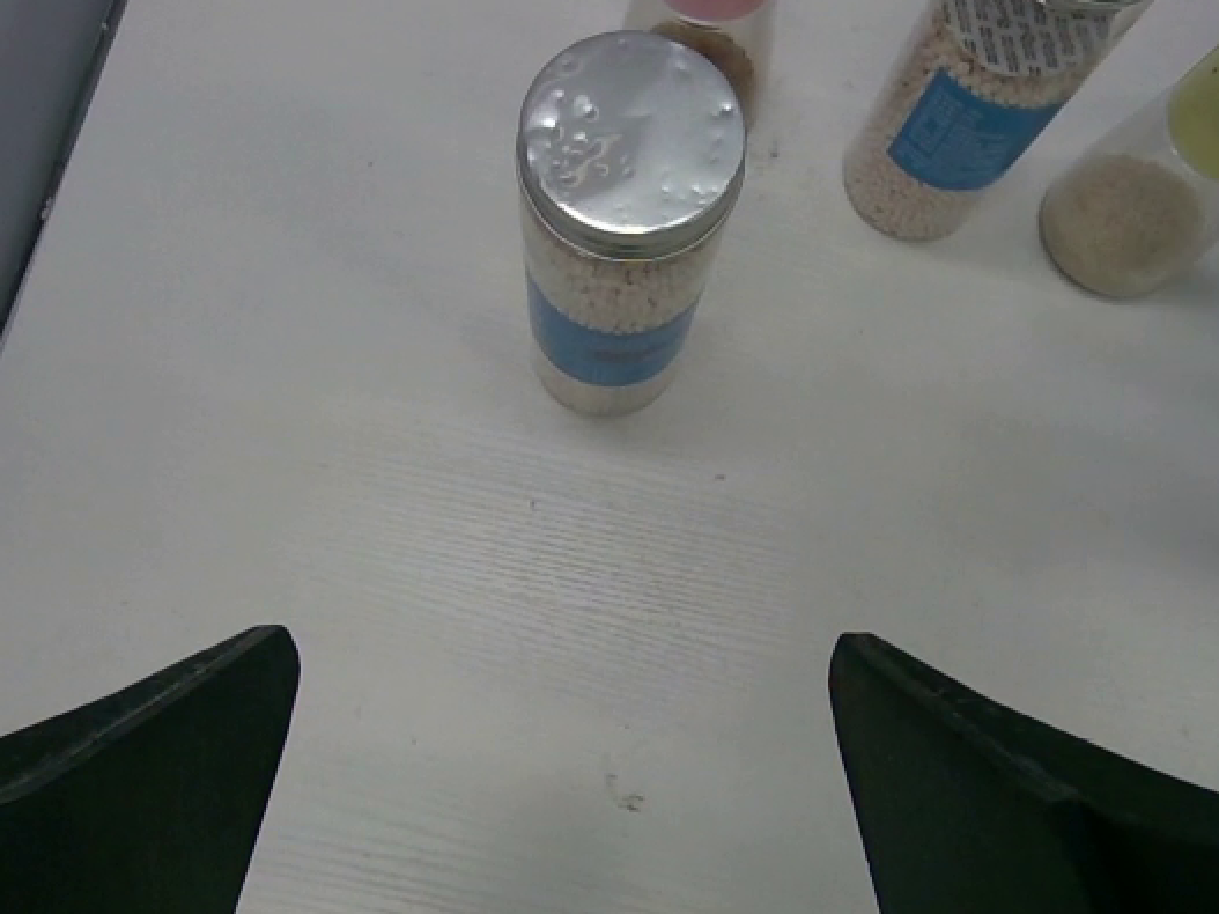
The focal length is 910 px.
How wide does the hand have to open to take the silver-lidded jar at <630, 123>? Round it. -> I'd say 5 centimeters.
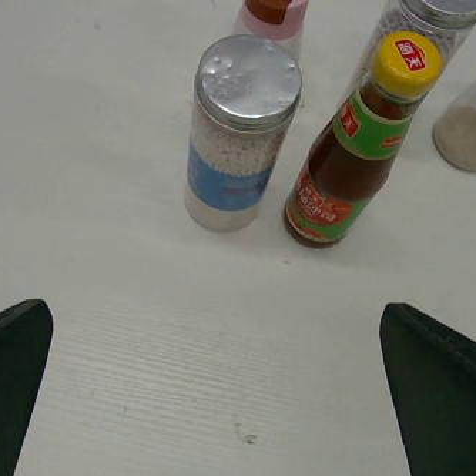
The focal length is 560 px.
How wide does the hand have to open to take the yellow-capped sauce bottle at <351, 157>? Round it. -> I'd say 4 centimeters.
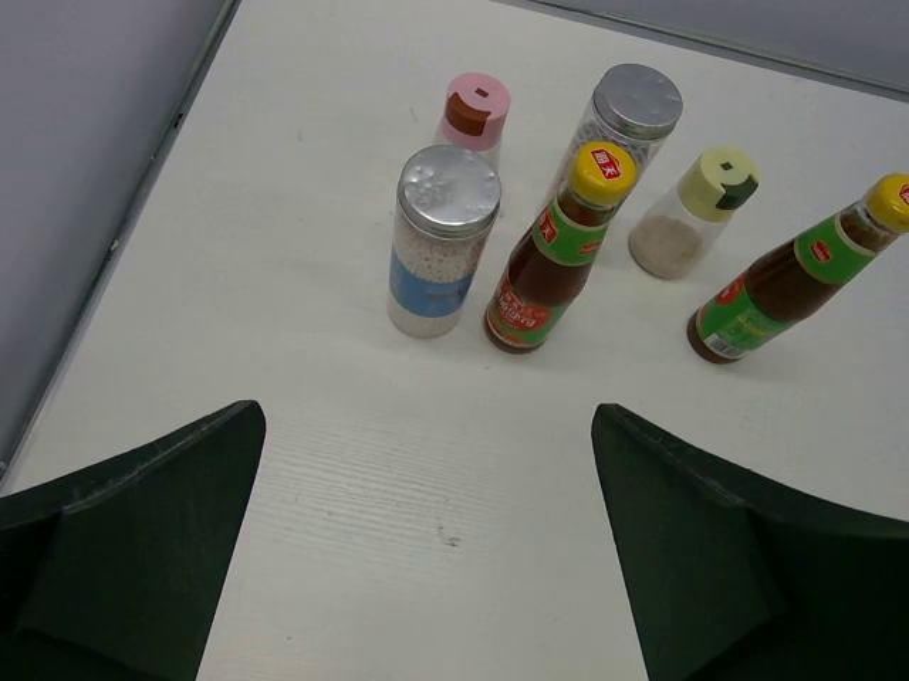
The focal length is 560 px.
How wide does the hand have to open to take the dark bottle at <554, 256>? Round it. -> I'd say 4 centimeters.
